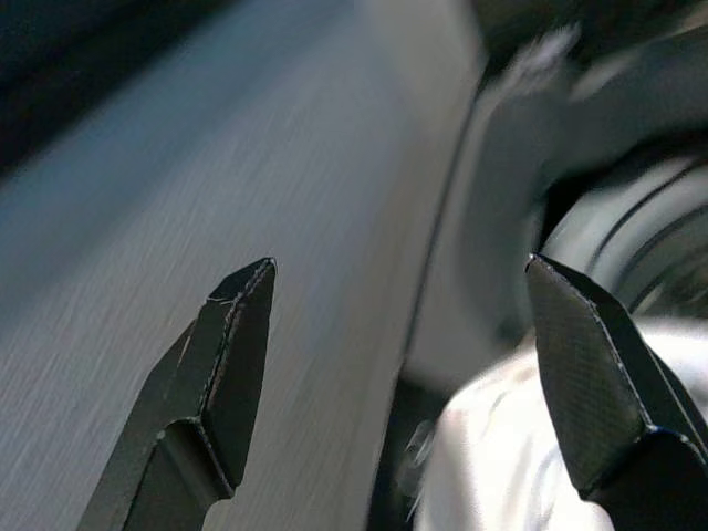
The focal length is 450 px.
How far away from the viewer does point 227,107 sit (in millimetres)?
357

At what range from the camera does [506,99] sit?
0.34 meters

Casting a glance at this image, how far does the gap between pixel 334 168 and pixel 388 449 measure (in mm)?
315

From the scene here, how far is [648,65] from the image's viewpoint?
314mm

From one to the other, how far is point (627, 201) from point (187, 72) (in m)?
0.38

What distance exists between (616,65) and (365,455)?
31.3cm

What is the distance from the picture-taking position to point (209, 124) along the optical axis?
1.117 ft

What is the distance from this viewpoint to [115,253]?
0.27 meters

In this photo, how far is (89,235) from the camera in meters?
0.26

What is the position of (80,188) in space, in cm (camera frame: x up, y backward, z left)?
(4.4, -25.7, 16.1)

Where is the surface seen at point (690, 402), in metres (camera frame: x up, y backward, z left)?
(-0.021, -0.068, -0.051)

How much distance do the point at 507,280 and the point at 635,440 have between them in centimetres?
22.5

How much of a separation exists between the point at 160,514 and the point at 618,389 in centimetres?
7.2

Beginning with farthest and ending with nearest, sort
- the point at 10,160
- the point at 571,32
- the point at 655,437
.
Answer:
the point at 571,32 > the point at 10,160 > the point at 655,437

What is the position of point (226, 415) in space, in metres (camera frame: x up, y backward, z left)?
(-0.026, -0.076, 0.023)

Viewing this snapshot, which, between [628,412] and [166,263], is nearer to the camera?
[628,412]

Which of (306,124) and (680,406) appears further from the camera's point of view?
(306,124)

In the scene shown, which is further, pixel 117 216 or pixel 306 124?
pixel 306 124

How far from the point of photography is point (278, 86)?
1.343 ft

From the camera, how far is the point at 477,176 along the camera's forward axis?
1.027 feet

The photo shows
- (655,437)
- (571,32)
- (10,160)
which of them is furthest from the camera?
(571,32)

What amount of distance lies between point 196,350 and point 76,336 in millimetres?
214

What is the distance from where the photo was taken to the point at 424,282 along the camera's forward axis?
0.27 meters
